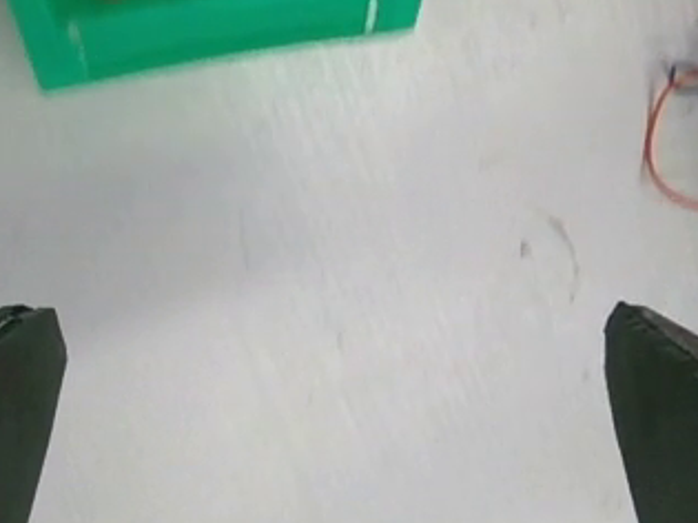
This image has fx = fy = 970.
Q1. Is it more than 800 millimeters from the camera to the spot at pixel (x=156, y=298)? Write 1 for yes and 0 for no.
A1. 0

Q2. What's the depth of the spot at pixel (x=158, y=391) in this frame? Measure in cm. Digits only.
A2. 34.4

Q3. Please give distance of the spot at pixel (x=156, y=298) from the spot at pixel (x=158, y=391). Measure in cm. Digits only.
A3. 3.4

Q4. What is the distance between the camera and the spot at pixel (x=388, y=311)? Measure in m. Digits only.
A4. 0.359

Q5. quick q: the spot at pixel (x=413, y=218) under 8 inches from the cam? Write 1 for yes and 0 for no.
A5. 0

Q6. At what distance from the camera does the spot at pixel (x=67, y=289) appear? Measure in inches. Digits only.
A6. 12.9

